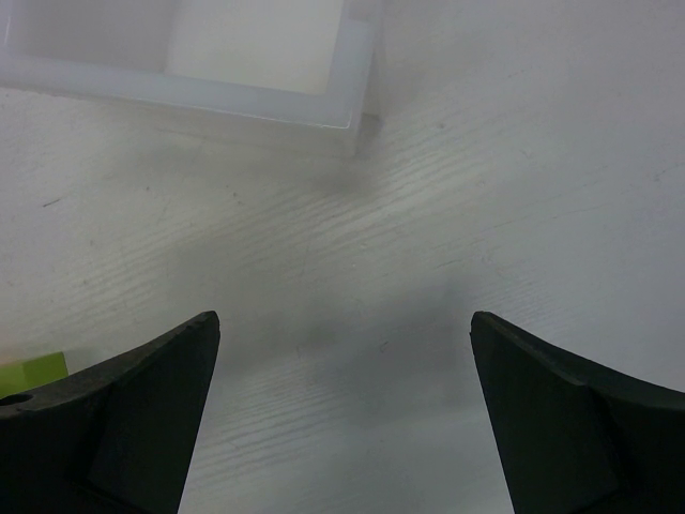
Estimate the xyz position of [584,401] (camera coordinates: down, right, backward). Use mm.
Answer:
(25, 43, -77)

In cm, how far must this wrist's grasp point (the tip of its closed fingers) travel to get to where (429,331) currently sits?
5.4

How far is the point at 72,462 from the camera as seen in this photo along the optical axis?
2.76 inches

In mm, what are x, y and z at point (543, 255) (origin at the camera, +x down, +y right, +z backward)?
(-4, 83, -182)

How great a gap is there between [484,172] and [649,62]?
0.271ft

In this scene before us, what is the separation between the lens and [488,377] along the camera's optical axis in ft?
0.43

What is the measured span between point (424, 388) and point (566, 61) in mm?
155

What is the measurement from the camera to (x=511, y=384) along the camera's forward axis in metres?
0.11

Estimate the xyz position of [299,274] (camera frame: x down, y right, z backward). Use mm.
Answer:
(5, -24, -193)

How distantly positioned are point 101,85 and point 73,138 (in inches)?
4.03

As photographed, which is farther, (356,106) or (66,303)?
(66,303)

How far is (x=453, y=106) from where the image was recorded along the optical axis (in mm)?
185

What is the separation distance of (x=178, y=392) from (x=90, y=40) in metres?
0.14

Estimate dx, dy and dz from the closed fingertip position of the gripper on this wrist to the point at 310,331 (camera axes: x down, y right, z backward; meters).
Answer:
(0.013, -0.017, -0.043)

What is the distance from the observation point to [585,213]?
0.18 m

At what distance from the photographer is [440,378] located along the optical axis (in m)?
0.19

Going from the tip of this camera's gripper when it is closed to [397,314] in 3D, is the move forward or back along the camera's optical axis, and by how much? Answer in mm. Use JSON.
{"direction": "forward", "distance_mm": 39}

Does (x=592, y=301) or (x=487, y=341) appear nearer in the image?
(x=487, y=341)

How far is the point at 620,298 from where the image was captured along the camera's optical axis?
0.585 feet

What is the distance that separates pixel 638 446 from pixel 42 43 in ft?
0.62

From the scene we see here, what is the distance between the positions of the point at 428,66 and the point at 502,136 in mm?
45

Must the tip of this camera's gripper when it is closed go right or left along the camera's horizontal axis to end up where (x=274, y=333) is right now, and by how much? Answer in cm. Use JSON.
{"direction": "left", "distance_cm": 3.4}

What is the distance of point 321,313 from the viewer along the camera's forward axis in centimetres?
19.2

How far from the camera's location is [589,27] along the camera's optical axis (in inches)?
7.05

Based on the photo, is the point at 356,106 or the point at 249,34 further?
the point at 249,34
